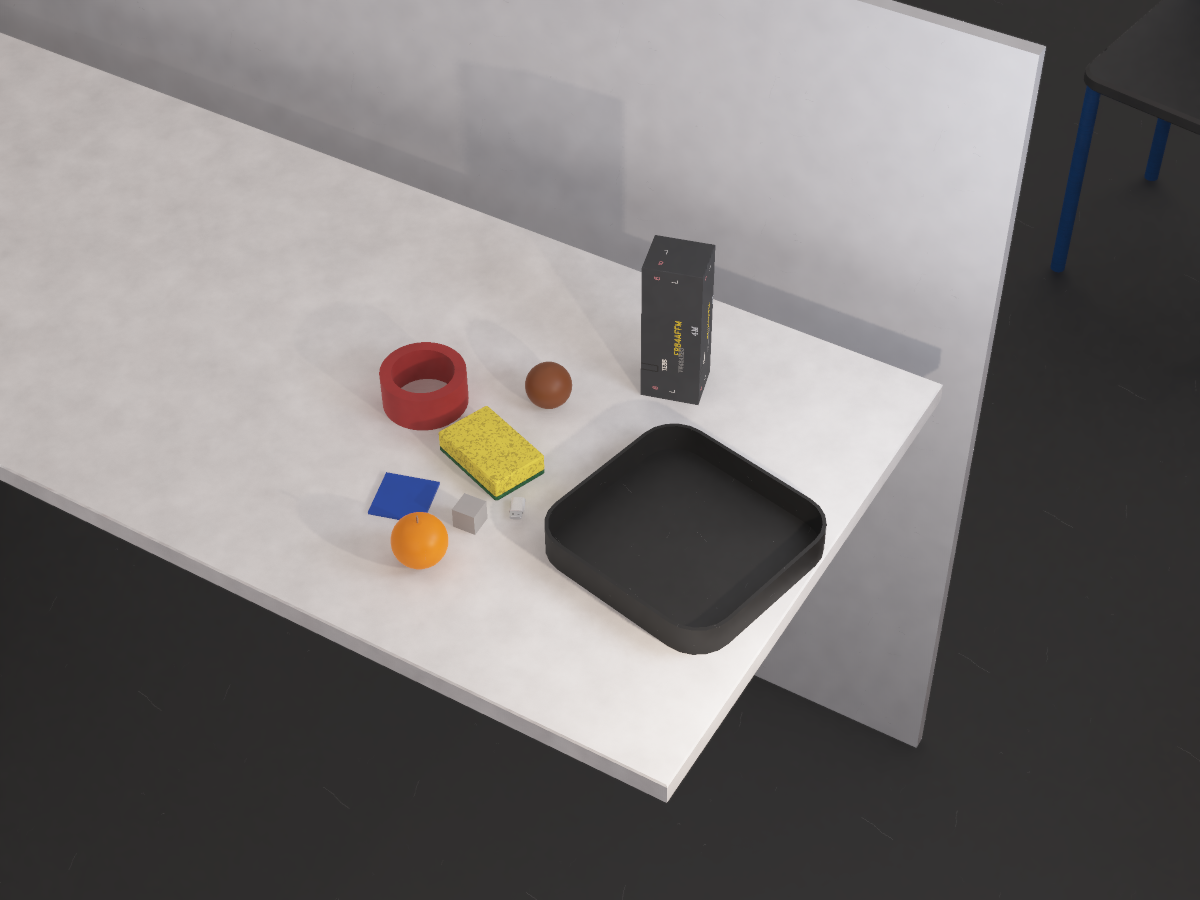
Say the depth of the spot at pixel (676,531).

222 cm

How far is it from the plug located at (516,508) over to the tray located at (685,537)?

20 cm

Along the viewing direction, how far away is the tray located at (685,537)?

221 cm

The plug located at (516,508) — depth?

224 cm

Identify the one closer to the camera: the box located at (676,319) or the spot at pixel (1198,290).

The box located at (676,319)

